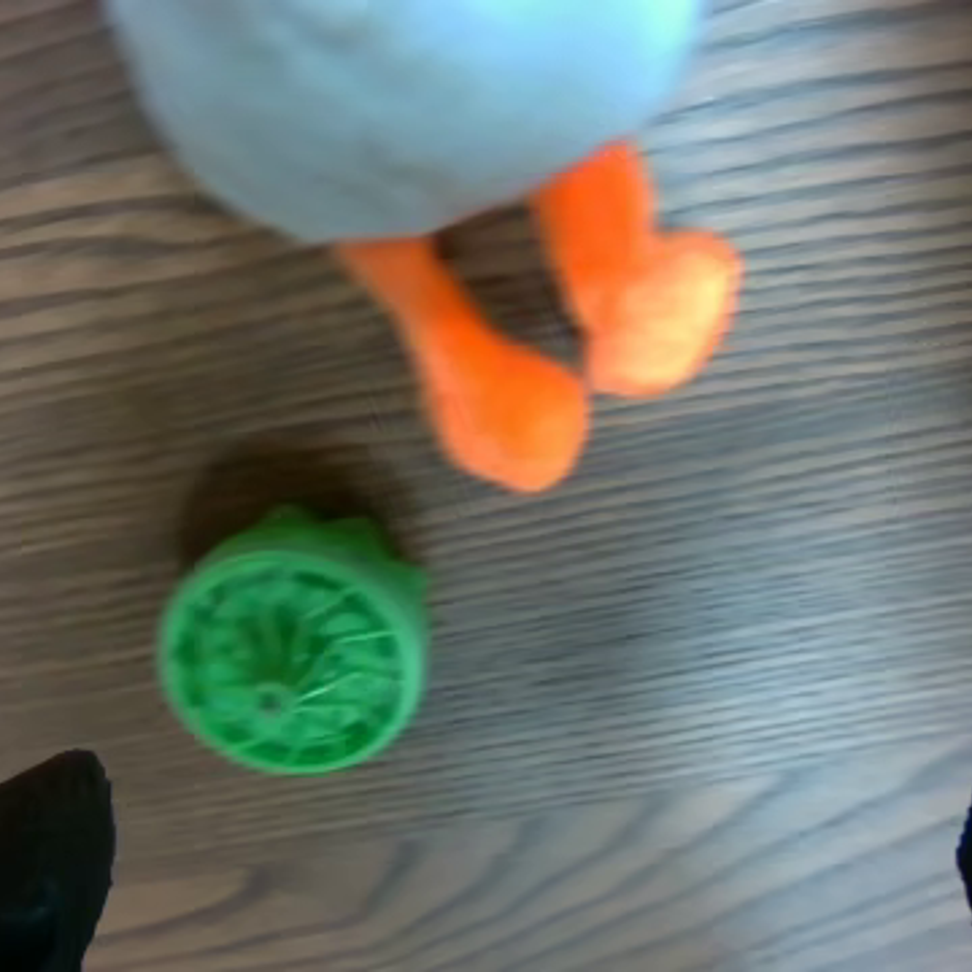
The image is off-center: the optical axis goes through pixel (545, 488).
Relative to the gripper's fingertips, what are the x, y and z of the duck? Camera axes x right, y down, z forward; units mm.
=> (-19, -75, 4)
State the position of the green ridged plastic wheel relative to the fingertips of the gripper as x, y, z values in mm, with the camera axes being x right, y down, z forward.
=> (-45, -11, 69)
